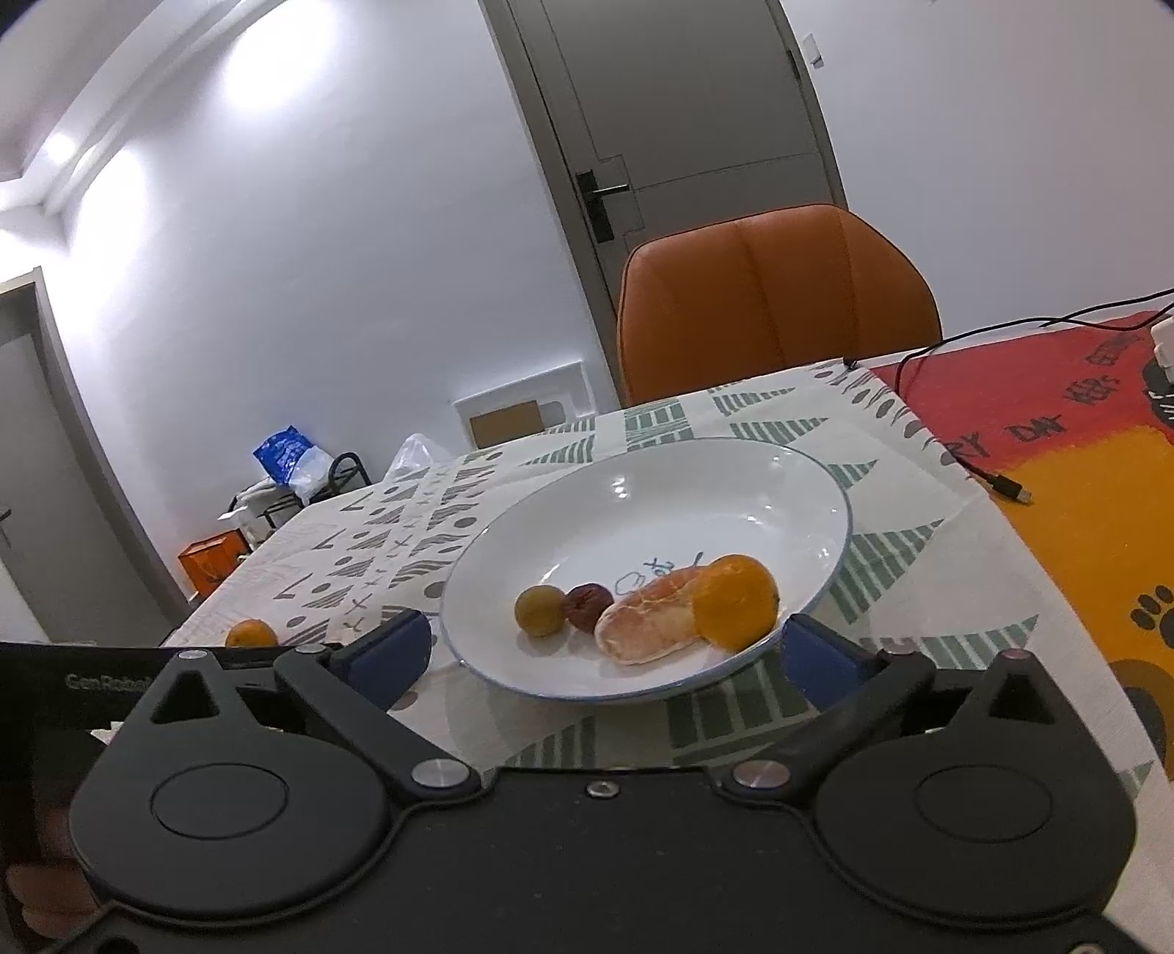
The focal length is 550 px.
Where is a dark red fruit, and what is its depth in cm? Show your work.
Position in the image: (588, 606)
Edges: (571, 625), (599, 585)
Size in pixels = √((599 − 571)² + (625 − 585)²) = 49 px
Real size ≈ 2.4 cm
Depth = focal length × real size ÷ size in pixels = 550 × 2.4 ÷ 49 = 26.9 cm
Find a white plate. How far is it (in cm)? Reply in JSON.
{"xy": [734, 470], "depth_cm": 32.1}
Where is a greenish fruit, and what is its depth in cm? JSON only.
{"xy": [540, 610], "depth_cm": 26.8}
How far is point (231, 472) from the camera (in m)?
2.050
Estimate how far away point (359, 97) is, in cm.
138.6
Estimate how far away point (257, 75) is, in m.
1.310
